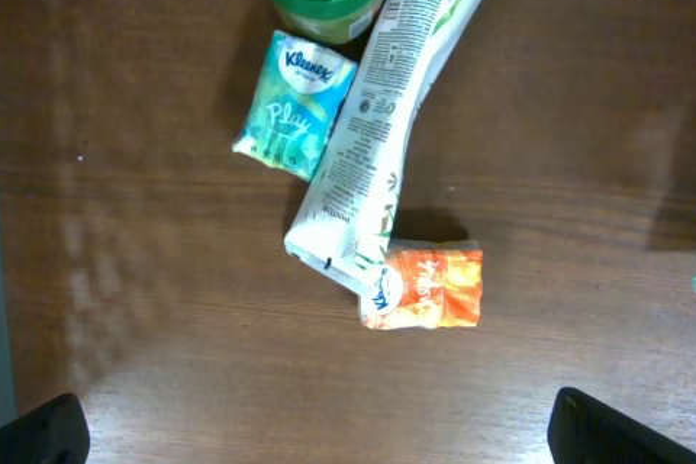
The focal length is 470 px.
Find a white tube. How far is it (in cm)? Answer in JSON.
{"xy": [338, 235], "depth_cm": 28.0}
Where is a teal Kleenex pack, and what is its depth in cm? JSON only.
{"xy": [306, 77], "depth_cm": 26.7}
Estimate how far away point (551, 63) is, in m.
0.285
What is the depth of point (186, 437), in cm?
35.1
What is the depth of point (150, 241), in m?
0.325
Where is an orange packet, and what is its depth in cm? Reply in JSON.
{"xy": [425, 295], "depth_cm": 29.2}
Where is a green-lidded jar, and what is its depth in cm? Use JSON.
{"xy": [328, 13], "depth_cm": 22.4}
